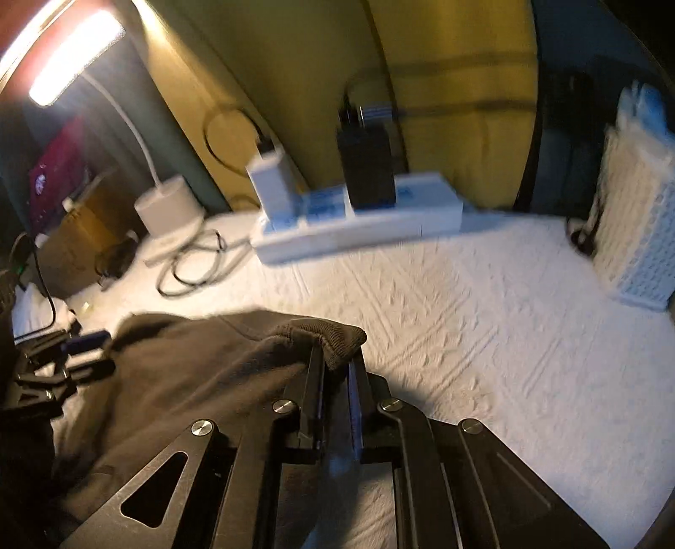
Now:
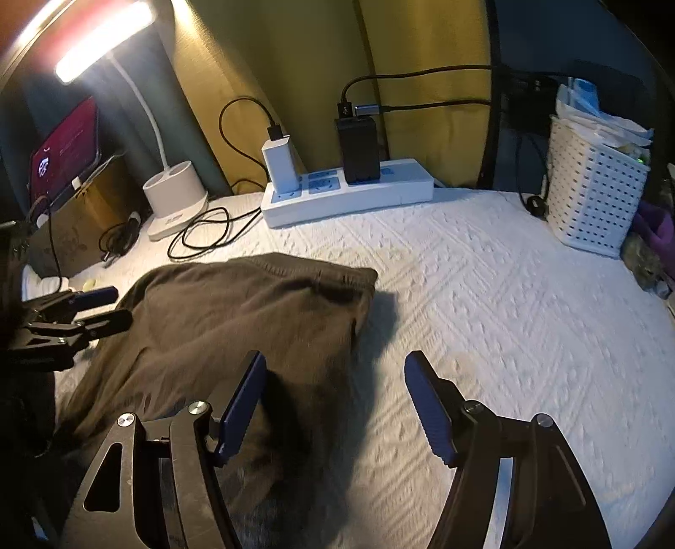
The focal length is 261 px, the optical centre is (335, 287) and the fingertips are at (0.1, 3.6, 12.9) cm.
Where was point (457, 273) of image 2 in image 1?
[485, 349]
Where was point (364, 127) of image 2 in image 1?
[372, 142]
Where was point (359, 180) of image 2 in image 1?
[368, 206]
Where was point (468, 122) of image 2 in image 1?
[507, 131]
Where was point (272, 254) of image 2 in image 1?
[249, 312]
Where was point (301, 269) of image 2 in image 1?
[278, 333]
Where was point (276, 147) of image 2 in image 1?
[263, 168]
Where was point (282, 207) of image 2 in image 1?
[274, 244]
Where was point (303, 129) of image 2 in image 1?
[303, 137]
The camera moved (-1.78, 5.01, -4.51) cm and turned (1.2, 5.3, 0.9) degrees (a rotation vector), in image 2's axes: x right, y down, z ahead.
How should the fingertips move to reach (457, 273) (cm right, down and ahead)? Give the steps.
In image 1: (485, 349)
Lens distortion: too large to triangulate
Depth: about 19.0 cm
Right of the camera: about 9.7 cm
Down from the camera: about -1.1 cm
From the fingertips = (right, down, depth) - fingertips = (9.7, -1.1, 19.0) - (0.1, 3.6, 12.9) = (9.6, -4.7, 6.1) cm
Is that point where the fingertips would close? no
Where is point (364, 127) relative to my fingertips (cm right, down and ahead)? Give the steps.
In image 1: (372, 142)
Lens distortion: too large to triangulate
Depth: about 21.1 cm
Right of the camera: about 2.8 cm
Down from the camera: about -15.1 cm
From the fingertips = (right, down, depth) - fingertips = (2.8, -15.1, 21.1) - (0.1, 3.6, 12.9) = (2.7, -18.7, 8.2) cm
Is that point where the fingertips would close? no
